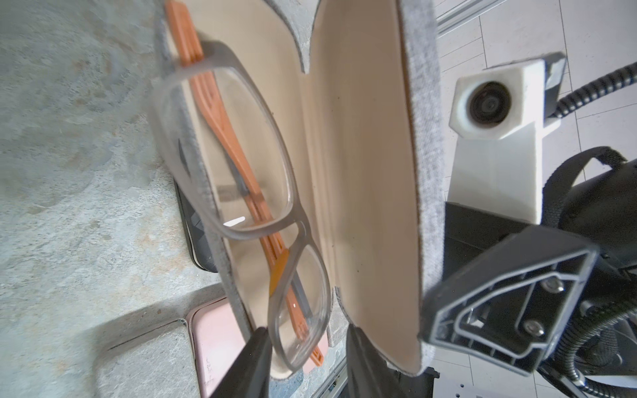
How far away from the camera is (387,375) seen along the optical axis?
0.065m

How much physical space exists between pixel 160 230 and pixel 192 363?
0.122m

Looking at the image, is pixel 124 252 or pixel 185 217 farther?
pixel 185 217

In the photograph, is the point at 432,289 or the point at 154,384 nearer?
the point at 432,289

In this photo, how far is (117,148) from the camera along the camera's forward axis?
20.7cm

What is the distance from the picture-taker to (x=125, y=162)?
21.1 cm

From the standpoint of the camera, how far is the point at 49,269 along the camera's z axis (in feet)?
0.551

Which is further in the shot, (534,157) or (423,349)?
(534,157)

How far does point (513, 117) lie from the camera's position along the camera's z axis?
111 millimetres

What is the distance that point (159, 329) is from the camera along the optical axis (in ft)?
0.639

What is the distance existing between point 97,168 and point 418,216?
25.6 centimetres

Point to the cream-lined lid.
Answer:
[362,172]

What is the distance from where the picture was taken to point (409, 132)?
70mm

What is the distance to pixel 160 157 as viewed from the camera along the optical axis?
233 millimetres

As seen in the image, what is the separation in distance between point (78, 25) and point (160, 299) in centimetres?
24.4

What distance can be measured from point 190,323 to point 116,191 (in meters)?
0.133

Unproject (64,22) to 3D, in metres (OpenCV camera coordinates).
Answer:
(-0.209, -0.150, 0.190)

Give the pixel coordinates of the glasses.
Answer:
(242, 138)

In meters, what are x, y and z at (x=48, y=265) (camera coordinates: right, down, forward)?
(-0.198, 0.039, 0.167)
